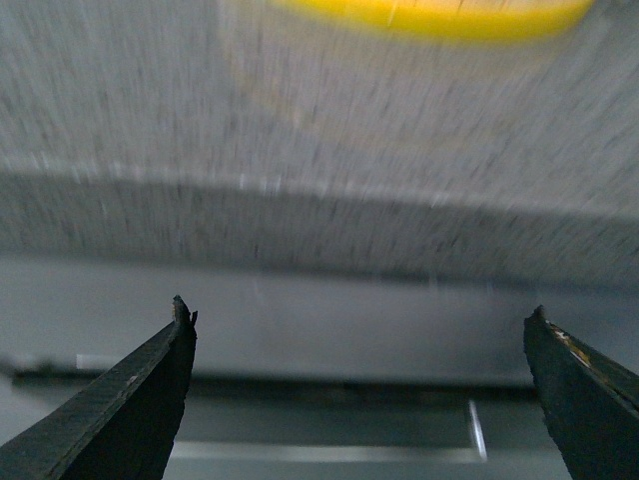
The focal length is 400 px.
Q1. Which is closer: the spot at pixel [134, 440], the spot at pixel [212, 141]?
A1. The spot at pixel [134, 440]

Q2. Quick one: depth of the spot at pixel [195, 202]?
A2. 0.116 m

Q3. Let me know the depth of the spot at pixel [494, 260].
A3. 0.129 m

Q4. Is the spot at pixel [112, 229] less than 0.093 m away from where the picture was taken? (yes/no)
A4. No

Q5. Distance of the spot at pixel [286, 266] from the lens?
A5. 0.132 m

